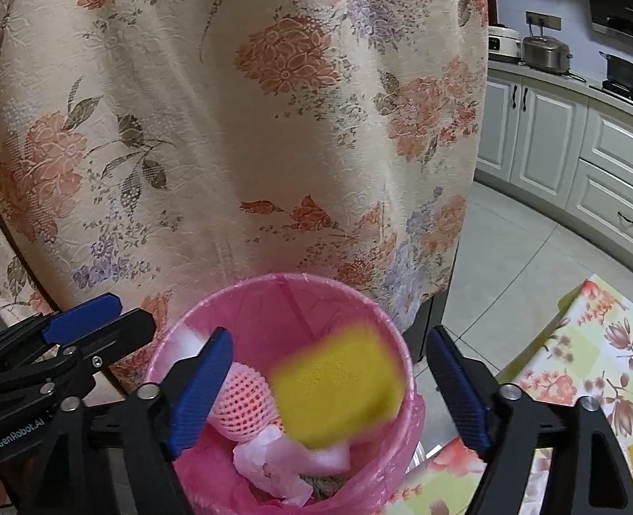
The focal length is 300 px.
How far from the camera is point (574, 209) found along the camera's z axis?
1109mm

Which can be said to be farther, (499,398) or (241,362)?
(241,362)

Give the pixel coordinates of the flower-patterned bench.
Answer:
(617, 370)

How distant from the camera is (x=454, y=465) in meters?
0.194

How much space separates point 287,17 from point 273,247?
0.756ft

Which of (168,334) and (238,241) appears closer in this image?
(168,334)

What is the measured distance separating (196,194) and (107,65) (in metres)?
0.146

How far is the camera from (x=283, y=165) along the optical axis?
0.856ft

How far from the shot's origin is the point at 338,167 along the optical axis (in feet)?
0.855

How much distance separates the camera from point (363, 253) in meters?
0.334

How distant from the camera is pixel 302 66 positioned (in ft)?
0.654

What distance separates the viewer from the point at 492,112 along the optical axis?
1299 mm

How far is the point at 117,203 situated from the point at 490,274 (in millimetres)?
1287

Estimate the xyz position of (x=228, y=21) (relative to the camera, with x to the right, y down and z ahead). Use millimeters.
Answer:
(-73, -187, 175)

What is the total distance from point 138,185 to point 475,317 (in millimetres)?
1101

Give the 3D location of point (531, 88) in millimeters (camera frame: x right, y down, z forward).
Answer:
(1059, -846, 1019)

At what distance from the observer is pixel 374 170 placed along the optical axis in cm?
29.5

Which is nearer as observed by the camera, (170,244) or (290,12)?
(290,12)

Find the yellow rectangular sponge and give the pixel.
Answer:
(337, 390)

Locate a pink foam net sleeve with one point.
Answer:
[240,399]
